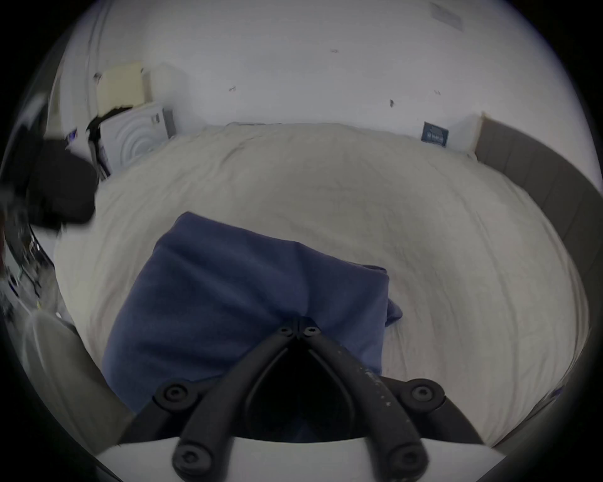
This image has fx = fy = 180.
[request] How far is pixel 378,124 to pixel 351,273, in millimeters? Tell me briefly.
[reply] The actual distance between pixel 378,124 and pixel 351,273 is close to 1073 mm.
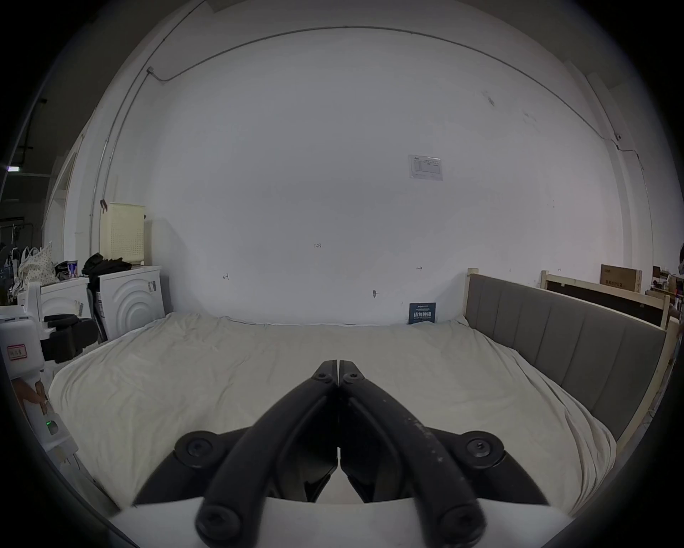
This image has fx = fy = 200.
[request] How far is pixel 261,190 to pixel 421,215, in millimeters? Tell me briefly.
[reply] The actual distance between pixel 261,190 and pixel 421,215 is close to 1001 mm.
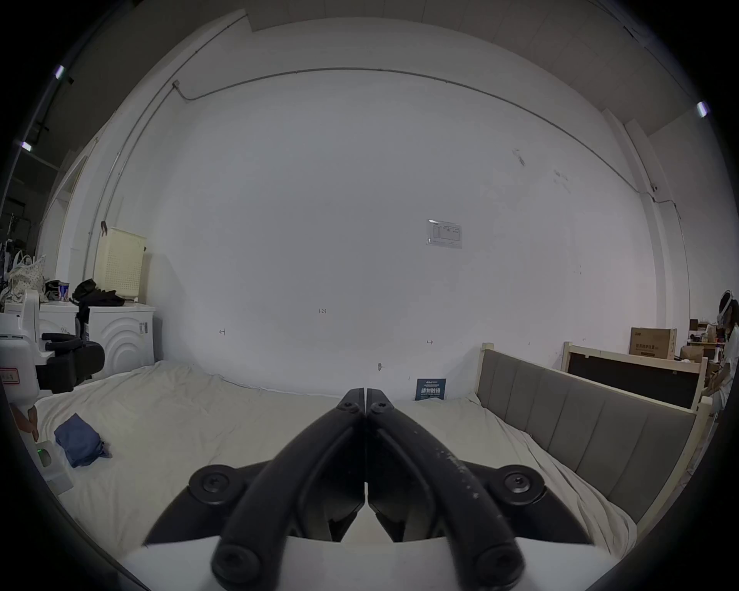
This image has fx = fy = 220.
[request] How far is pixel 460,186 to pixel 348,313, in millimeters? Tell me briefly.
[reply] The actual distance between pixel 460,186 and pixel 348,313 is close to 1074 mm.
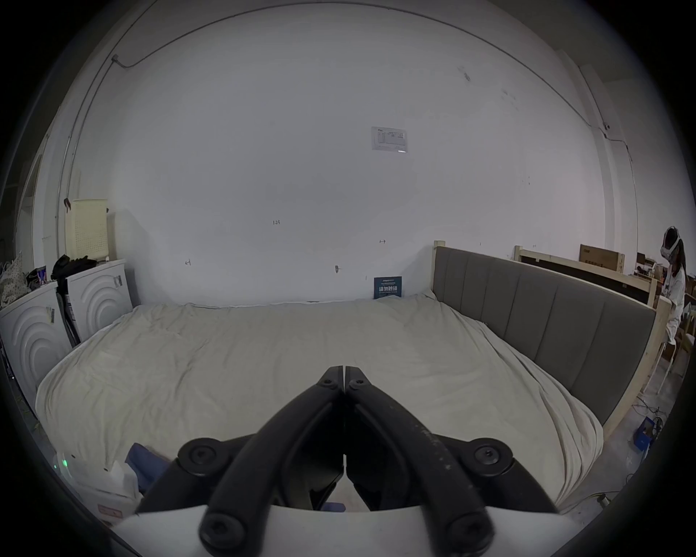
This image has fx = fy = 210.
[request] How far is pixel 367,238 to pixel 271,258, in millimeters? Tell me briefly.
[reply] The actual distance between pixel 367,238 and pixel 271,258 is close to 559 mm.
